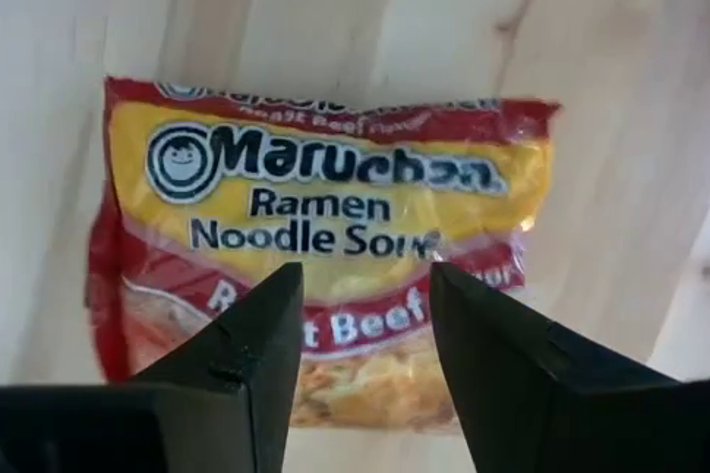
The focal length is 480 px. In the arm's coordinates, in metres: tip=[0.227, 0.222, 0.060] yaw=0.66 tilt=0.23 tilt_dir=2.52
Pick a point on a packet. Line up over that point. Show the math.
Packet: pixel (258, 182)
Spot straight below the gripper: (376, 261)
Offset right in the image ≈ -0.033 m
Offset up in the image ≈ 0.023 m
Image right, in the arm's axes = (cos(yaw), sin(yaw)) = (cos(0.66), sin(0.66)) = (0.790, 0.613)
Image up, in the arm's axes = (-sin(yaw), cos(yaw)) = (-0.613, 0.790)
Move = offset right × image right + offset up × image up = -0.033 × (0.790, 0.613) + 0.023 × (-0.613, 0.790) = (-0.040, -0.002) m
Target = tip + move = (0.227, 0.222) + (-0.040, -0.002) = (0.187, 0.220) m
Distance to move = √((-0.040)² + (-0.002)²) = 0.040 m
Lined up before moving (within 0.02 m)? 0.040 ≥ 0.02, so no
